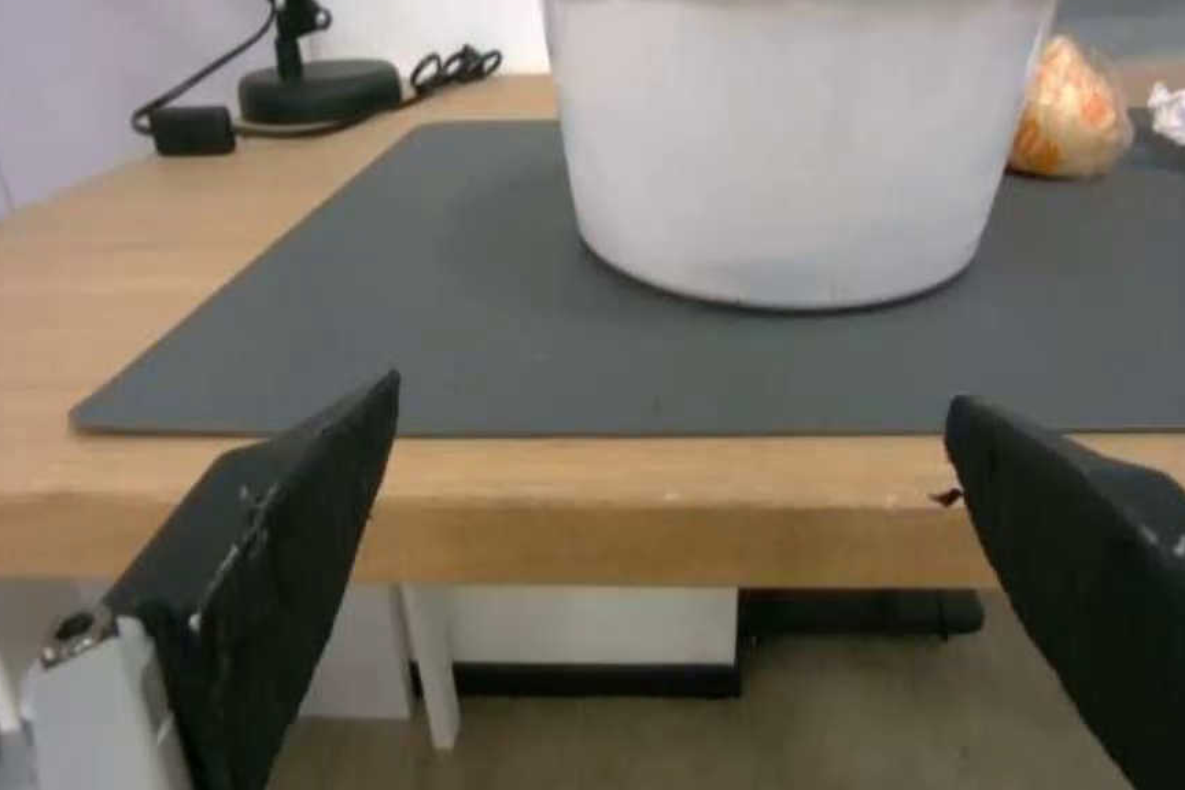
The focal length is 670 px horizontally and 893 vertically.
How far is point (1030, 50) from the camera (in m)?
0.227
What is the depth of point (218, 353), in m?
0.240
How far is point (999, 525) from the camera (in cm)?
10.6
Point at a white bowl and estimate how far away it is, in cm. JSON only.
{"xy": [798, 118], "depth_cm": 21.0}
